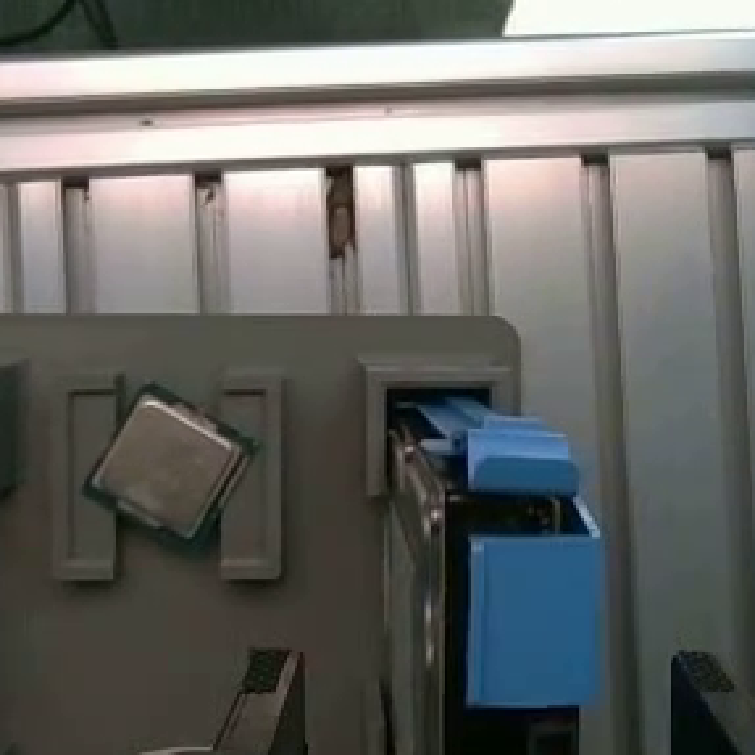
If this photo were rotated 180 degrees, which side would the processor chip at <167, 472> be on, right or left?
right
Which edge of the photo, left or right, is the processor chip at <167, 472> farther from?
right
